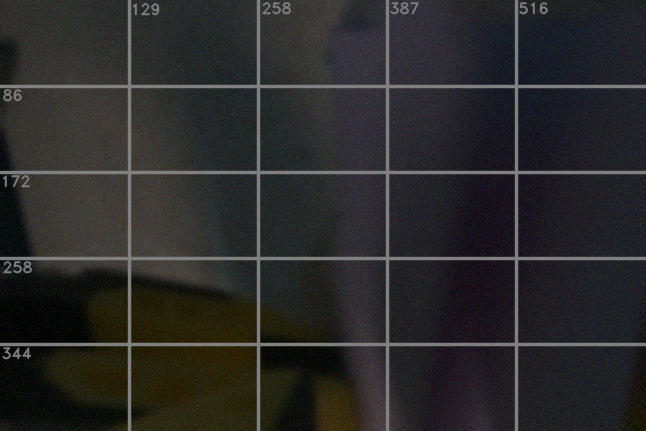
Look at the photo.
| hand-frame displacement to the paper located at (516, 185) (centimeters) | right: 1.7, up: 2.9 and forward: 1.5 |
